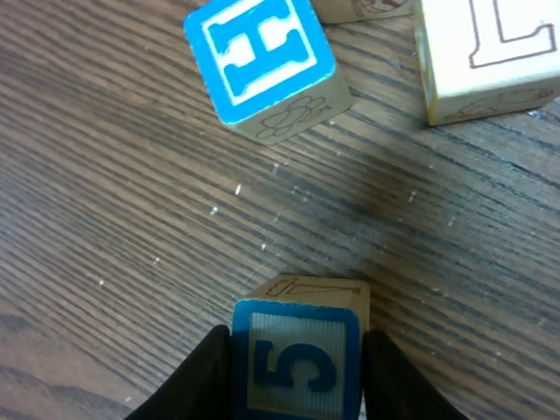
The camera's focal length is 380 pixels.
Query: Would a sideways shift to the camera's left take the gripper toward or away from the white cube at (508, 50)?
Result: away from
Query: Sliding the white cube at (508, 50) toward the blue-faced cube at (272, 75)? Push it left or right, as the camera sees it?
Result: left
